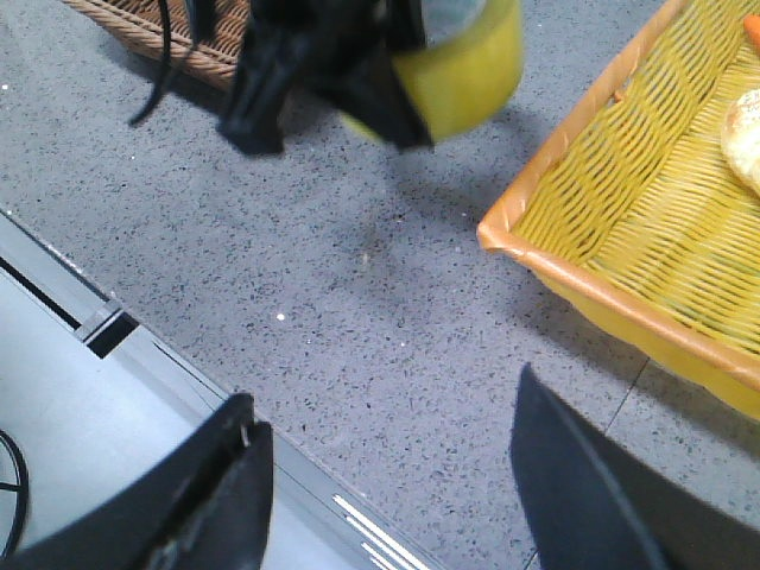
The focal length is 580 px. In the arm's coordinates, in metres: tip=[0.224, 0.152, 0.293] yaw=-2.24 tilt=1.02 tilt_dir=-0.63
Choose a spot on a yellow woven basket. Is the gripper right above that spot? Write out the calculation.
Yellow woven basket: pixel (629, 213)
Going straight down, the gripper lands: below the image
Error right in the image ≈ 0.134 m
Error up in the image ≈ 0.189 m
Image right, in the arm's axes = (cos(yaw), sin(yaw)) = (cos(-2.24), sin(-2.24)) = (-0.620, -0.784)
Image up, in the arm's axes = (-sin(yaw), cos(yaw)) = (0.784, -0.620)
Move = error right · image right + error up · image up = 0.134 · (-0.620, -0.784) + 0.189 · (0.784, -0.620) = (0.065, -0.222) m
Goal = tip + move = (0.224, 0.152) + (0.065, -0.222) = (0.289, -0.070) m
Length of the move = √(0.065² + (-0.222)²) = 0.231 m
Lined up (within 0.02 m)? 0.231 ≥ 0.02, so no
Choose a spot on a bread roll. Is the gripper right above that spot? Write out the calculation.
Bread roll: pixel (740, 137)
Going straight down, the gripper lands: below the image
Error right in the image ≈ 0.195 m
Error up in the image ≈ 0.216 m
Image right, in the arm's axes = (cos(yaw), sin(yaw)) = (cos(-2.24), sin(-2.24)) = (-0.620, -0.784)
Image up, in the arm's axes = (-sin(yaw), cos(yaw)) = (0.784, -0.620)
Move = error right · image right + error up · image up = 0.195 · (-0.620, -0.784) + 0.216 · (0.784, -0.620) = (0.048, -0.287) m
Goal = tip + move = (0.224, 0.152) + (0.048, -0.287) = (0.272, -0.135) m
Length of the move = √(0.048² + (-0.287)²) = 0.291 m
Lined up (within 0.02 m)? 0.291 ≥ 0.02, so no
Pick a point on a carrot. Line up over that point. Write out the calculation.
Carrot: pixel (753, 20)
Going straight down, the gripper lands: below the image
Error right in the image ≈ 0.256 m
Error up in the image ≈ 0.345 m
Image right, in the arm's axes = (cos(yaw), sin(yaw)) = (cos(-2.24), sin(-2.24)) = (-0.620, -0.784)
Image up, in the arm's axes = (-sin(yaw), cos(yaw)) = (0.784, -0.620)
Move = error right · image right + error up · image up = 0.256 · (-0.620, -0.784) + 0.345 · (0.784, -0.620) = (0.112, -0.415) m
Goal = tip + move = (0.224, 0.152) + (0.112, -0.415) = (0.336, -0.263) m
Length of the move = √(0.112² + (-0.415)²) = 0.430 m
Lined up already (within 0.02 m)? 0.430 ≥ 0.02, so no
